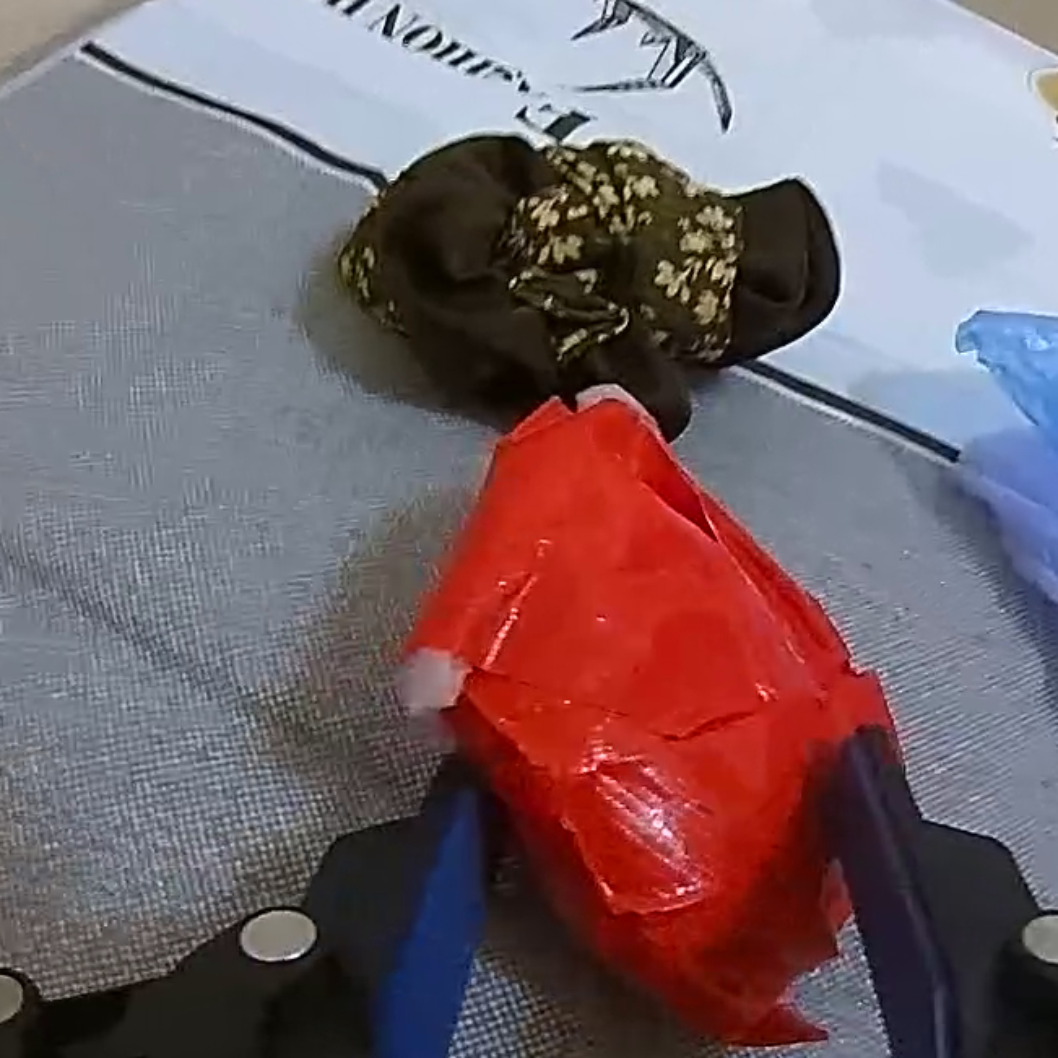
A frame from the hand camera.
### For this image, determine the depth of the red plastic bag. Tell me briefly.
Roughly 114 mm.

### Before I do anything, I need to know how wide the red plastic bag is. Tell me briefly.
About 67 mm across.

